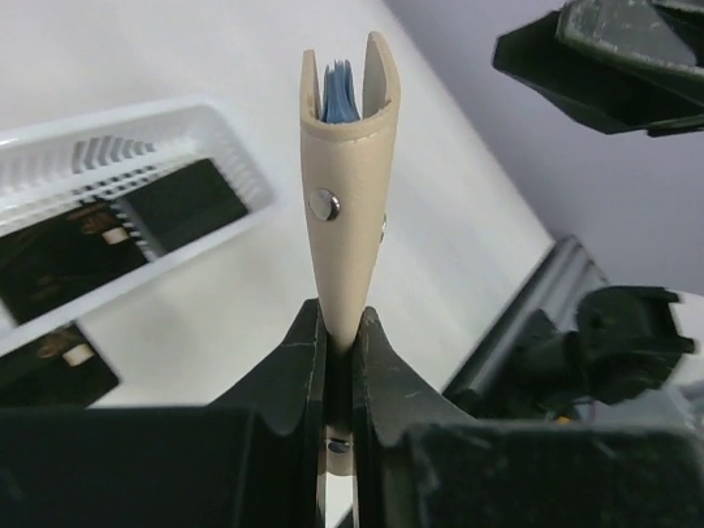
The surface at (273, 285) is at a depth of 39 centimetres.
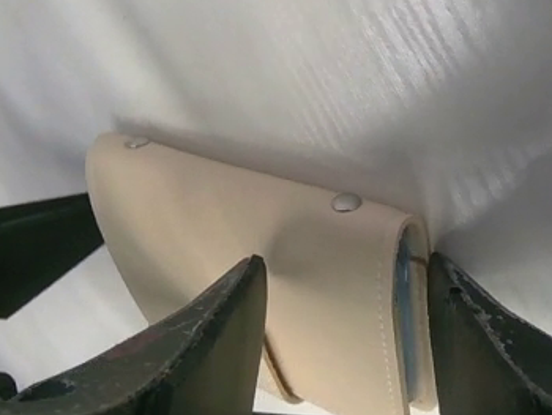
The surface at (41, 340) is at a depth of 39 centimetres.
